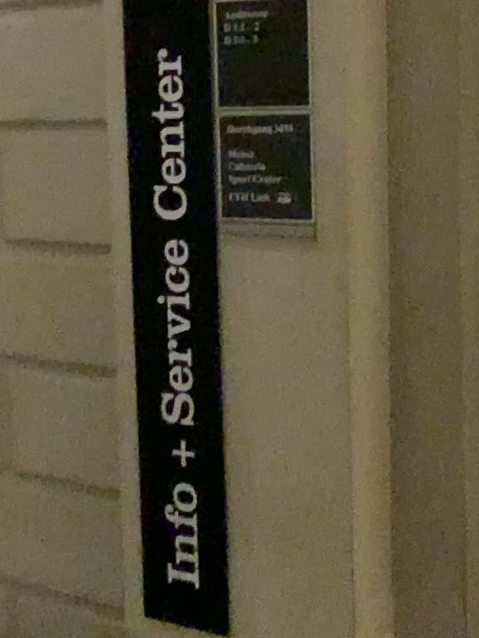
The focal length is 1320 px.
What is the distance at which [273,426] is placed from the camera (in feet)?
8.45

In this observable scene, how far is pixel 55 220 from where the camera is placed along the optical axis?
301cm

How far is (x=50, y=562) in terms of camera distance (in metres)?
3.17

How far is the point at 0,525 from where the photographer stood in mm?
3247

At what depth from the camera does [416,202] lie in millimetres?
2605

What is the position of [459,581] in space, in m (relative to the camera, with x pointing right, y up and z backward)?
(0.44, -0.52, -2.76)

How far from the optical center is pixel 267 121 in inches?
97.6

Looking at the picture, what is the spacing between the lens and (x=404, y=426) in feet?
8.79

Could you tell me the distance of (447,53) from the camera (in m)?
2.56

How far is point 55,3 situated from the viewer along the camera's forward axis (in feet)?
9.54
